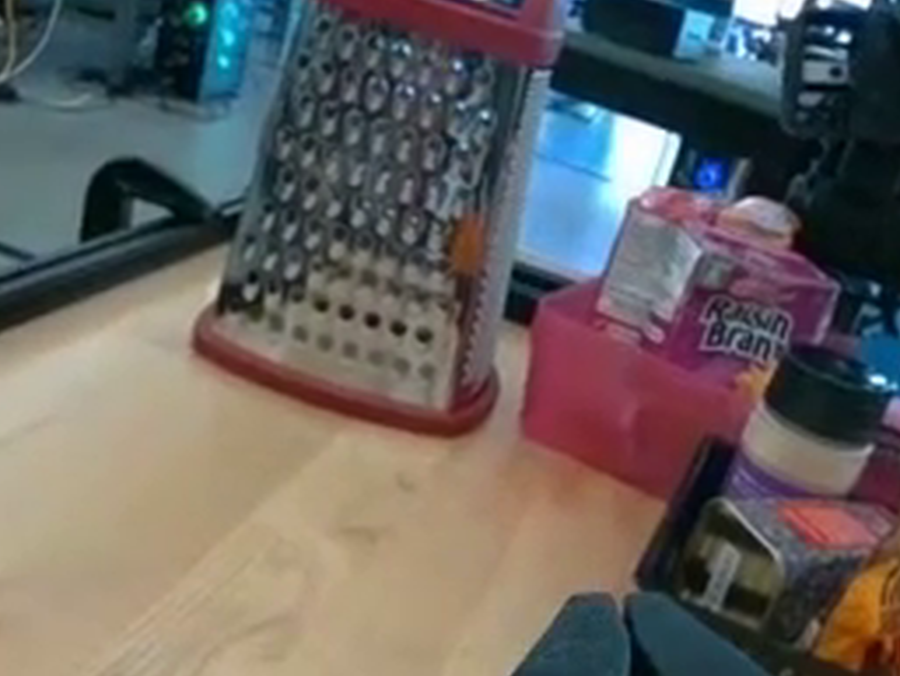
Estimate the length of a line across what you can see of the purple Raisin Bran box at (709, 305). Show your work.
Physical span ≈ 7.0 cm
Edge pixels: (679, 367), (747, 232)
Apparent span = √((747 − 679)² + (367 − 232)²) = 151 px
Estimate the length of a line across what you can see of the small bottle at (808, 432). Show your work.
Physical span ≈ 4.5 cm
Edge pixels: (753, 414), (870, 453)
Apparent span = √((870 − 753)² + (453 − 414)²) = 123 px
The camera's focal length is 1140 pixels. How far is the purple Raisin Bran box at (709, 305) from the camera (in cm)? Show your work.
Depth = focal length × physical span ÷ apparent span = 1140 × 7.0 ÷ 151 = 52.8 cm
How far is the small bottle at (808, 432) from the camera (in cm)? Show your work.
Depth = focal length × physical span ÷ apparent span = 1140 × 4.5 ÷ 123 = 41.7 cm
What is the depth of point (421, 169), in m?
0.507
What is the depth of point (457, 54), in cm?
49.1
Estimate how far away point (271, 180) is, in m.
0.523
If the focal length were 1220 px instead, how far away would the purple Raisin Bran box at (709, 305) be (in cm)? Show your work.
Depth = focal length × physical span ÷ apparent span = 1220 × 7.0 ÷ 151 = 56.6 cm
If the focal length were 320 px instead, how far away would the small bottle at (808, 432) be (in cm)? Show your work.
Depth = focal length × physical span ÷ apparent span = 320 × 4.5 ÷ 123 = 11.7 cm
